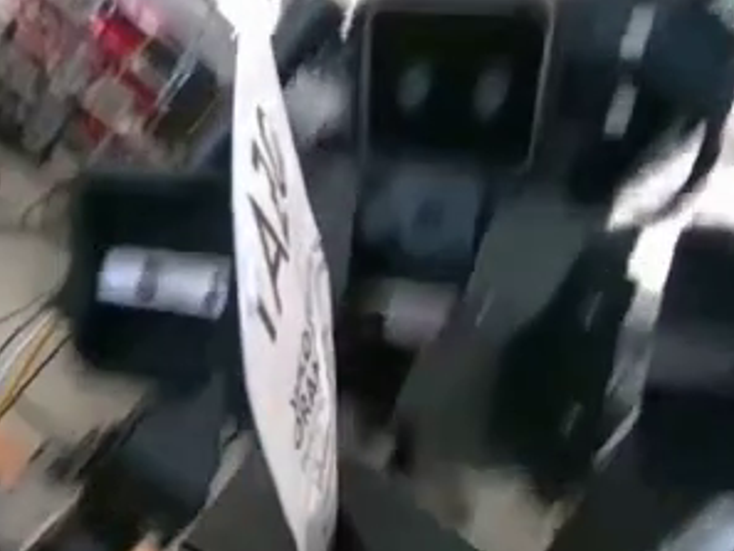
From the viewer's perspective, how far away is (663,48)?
9.92 inches

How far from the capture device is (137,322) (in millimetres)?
213

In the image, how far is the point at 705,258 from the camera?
191 millimetres

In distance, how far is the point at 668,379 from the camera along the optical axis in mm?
193

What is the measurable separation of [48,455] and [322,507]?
638 mm

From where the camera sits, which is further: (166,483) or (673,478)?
(166,483)

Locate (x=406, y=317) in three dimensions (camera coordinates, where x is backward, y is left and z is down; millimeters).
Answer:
(-201, -9, 11)

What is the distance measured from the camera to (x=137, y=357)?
21.5cm

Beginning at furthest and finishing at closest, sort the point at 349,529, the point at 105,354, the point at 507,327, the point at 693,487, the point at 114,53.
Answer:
the point at 114,53 > the point at 105,354 > the point at 693,487 > the point at 507,327 > the point at 349,529

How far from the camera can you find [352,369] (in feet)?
0.673

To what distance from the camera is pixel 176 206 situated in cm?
20.7

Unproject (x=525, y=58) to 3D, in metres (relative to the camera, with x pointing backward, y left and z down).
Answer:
(-0.204, -0.036, -0.051)

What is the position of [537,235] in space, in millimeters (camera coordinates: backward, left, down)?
(-183, -36, -8)

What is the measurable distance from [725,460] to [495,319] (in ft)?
0.224

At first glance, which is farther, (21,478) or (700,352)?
(21,478)

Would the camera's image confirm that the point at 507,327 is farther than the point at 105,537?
No

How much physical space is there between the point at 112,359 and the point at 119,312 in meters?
0.014

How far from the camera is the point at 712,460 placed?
0.192 m

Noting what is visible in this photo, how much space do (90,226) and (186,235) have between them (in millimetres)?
26

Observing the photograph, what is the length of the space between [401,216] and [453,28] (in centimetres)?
4.6

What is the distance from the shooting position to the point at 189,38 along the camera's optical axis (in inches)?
179.38

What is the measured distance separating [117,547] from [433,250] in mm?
431

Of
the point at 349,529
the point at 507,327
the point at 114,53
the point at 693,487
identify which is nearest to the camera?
the point at 349,529
